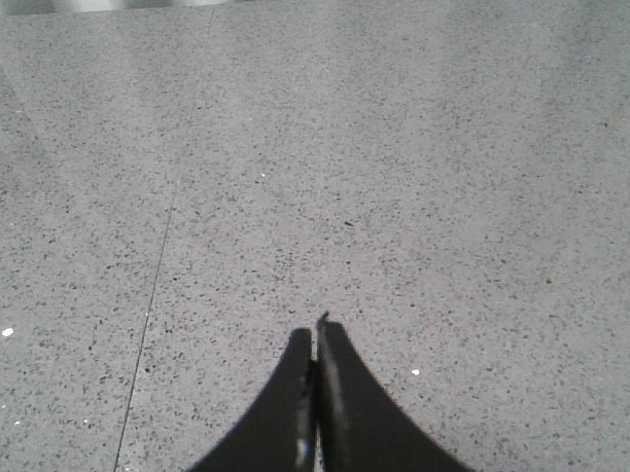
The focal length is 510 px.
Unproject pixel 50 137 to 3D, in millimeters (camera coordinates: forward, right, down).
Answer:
(415, -217, -81)

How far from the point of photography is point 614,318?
0.944ft

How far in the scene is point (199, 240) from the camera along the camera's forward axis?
335 millimetres

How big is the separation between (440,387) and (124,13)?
524mm

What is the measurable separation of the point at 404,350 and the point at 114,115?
317 millimetres

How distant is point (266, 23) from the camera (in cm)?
54.2

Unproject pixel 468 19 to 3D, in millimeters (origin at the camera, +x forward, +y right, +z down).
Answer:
(534, 162, -228)

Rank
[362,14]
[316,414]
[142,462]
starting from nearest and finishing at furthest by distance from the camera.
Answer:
1. [316,414]
2. [142,462]
3. [362,14]

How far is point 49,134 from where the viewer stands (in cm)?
41.8

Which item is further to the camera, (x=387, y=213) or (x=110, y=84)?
(x=110, y=84)

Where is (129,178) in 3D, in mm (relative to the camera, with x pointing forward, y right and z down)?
(379, -139, -43)

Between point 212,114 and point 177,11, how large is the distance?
0.690ft

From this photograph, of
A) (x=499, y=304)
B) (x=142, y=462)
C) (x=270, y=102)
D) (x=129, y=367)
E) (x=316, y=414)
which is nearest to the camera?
(x=316, y=414)

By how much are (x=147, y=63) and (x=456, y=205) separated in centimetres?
33.1

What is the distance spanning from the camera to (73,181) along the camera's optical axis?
378mm

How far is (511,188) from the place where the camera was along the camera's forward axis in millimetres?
360

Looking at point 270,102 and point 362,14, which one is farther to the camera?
point 362,14

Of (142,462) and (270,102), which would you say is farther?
(270,102)

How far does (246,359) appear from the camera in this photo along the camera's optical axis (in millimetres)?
276

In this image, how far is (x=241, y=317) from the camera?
0.965 ft

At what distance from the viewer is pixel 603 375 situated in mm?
265

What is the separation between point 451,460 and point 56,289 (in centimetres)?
30.2

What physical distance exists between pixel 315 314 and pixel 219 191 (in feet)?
0.413
